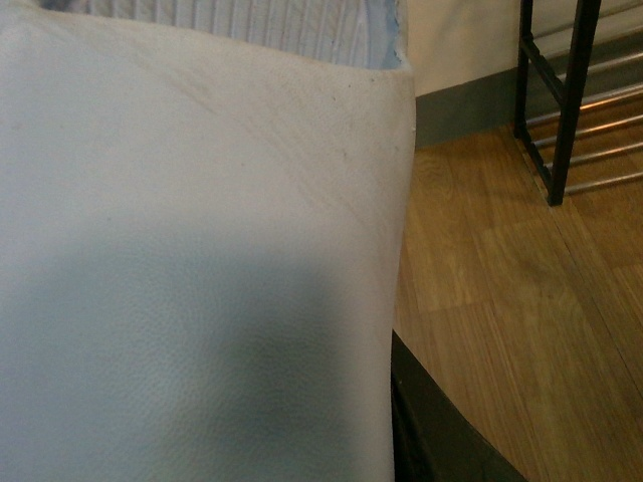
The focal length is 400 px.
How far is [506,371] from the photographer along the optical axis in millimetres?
483

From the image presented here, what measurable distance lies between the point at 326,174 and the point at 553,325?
0.529 metres

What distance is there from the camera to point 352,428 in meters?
0.065

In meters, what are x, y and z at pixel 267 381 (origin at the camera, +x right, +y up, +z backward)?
(-0.008, -0.021, -0.061)

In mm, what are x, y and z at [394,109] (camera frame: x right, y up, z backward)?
(14, 25, -74)

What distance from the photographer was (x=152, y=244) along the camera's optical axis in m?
0.061

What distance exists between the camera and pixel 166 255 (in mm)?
61

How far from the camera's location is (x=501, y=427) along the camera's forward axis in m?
0.450

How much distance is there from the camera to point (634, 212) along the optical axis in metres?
0.544

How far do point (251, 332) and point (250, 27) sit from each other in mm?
54

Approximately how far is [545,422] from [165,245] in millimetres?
503

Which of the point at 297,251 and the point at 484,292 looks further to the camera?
the point at 484,292

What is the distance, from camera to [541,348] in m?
0.484

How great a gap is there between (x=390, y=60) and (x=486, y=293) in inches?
20.60

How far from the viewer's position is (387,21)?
0.077m

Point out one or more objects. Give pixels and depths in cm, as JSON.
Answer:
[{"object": "pale blue slide sandal", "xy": [201, 251], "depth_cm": 6.1}]

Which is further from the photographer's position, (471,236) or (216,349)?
(471,236)
